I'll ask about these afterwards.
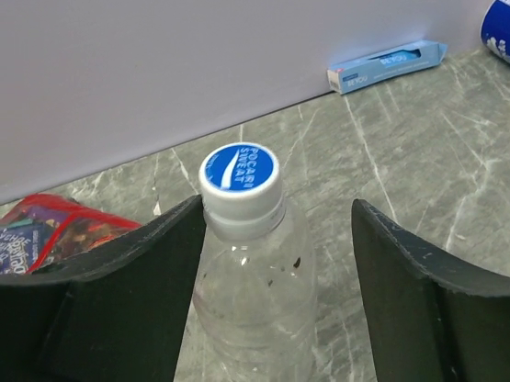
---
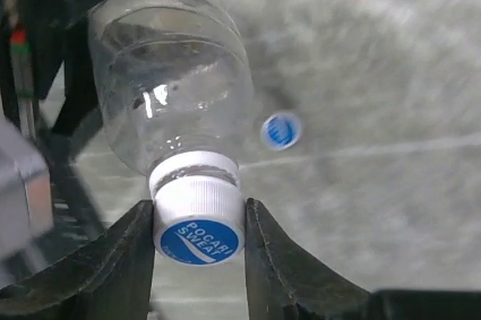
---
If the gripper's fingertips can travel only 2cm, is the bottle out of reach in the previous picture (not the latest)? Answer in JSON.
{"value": true}
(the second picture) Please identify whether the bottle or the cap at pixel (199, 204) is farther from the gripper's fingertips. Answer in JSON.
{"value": "bottle"}
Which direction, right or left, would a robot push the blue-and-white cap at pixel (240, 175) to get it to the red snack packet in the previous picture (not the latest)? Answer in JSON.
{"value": "left"}
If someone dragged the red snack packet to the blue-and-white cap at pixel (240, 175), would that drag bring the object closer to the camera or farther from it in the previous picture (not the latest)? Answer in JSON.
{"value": "closer"}
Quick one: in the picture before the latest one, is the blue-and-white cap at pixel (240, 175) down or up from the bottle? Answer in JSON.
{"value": "up"}
